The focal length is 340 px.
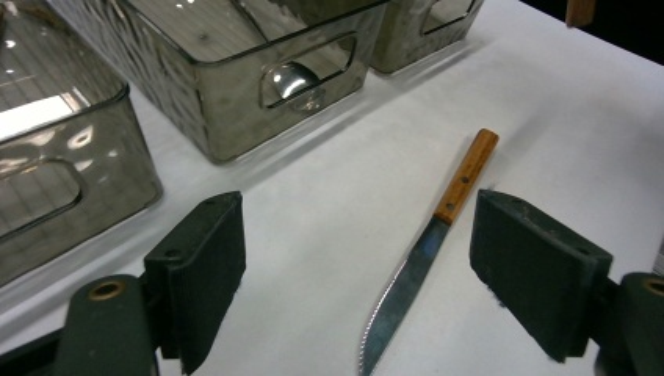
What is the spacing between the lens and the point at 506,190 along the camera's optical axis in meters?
0.25

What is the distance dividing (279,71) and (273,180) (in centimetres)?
10.6

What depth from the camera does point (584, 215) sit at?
0.800 ft

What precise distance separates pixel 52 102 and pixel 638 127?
492mm

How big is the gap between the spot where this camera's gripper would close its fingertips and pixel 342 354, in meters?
0.09

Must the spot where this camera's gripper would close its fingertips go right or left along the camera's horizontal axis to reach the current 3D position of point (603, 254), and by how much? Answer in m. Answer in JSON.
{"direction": "right", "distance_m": 0.042}

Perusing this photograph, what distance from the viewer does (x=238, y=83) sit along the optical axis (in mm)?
179

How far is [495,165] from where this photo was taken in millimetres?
261

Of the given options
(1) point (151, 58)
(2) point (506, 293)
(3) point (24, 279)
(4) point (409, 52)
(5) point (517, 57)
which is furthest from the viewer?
(5) point (517, 57)

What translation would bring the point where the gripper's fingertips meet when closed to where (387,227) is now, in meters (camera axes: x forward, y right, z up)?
(0.099, 0.025, -0.019)

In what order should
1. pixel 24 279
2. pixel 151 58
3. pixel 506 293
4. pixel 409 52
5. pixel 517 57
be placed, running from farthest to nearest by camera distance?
pixel 517 57 → pixel 409 52 → pixel 151 58 → pixel 24 279 → pixel 506 293

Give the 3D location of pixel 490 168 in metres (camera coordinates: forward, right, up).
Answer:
(0.257, 0.122, 0.014)

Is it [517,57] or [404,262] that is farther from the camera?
[517,57]

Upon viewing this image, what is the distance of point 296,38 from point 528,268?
0.16 meters

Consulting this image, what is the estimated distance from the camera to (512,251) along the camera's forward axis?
0.08m

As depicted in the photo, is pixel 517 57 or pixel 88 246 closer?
pixel 88 246

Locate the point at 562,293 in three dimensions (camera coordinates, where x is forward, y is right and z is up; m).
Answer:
(0.068, 0.047, -0.022)

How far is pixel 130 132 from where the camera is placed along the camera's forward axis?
15.4cm

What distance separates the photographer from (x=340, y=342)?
0.17 m

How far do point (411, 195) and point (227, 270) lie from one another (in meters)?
0.17

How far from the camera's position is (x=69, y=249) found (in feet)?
0.56

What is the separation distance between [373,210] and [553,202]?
5.47 inches

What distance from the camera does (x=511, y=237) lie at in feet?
0.27

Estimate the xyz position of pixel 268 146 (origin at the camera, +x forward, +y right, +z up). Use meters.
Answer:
(0.236, -0.043, 0.028)

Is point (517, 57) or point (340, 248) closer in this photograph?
point (340, 248)

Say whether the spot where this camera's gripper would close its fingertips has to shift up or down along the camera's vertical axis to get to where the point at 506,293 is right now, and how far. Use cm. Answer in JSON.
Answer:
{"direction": "down", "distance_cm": 2.0}

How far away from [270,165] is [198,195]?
49 mm
